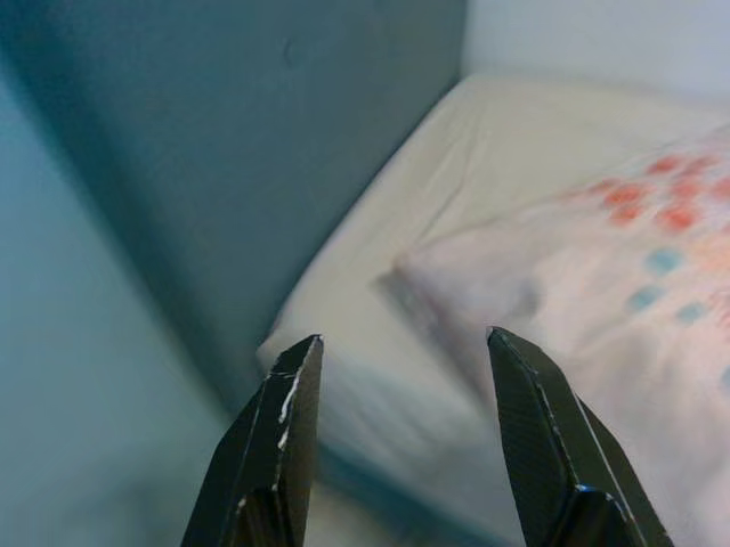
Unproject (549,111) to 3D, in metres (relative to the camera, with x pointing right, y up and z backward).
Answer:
(0.337, 0.306, -0.864)

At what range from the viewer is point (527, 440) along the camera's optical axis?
86mm

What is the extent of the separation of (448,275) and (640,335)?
0.548ft

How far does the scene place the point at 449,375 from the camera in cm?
44.5

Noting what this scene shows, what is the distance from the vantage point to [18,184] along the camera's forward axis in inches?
13.59

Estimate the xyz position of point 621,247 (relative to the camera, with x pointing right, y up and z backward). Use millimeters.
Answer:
(224, 23, -411)

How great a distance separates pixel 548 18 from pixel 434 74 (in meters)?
0.258

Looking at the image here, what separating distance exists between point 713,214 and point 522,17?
0.652 m

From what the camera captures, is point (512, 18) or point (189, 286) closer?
point (189, 286)

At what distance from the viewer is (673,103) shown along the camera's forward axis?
34.22 inches

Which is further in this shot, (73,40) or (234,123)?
(234,123)

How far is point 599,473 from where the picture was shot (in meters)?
0.070

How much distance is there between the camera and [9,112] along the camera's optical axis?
328 millimetres

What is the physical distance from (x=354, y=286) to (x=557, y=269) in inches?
9.09

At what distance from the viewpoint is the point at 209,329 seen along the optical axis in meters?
0.466

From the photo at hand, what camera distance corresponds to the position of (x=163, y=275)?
41.0cm

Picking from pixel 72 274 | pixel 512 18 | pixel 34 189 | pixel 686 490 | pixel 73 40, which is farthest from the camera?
pixel 512 18

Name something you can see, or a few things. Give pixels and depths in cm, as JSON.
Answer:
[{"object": "pillow", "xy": [570, 286], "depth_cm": 39.3}]
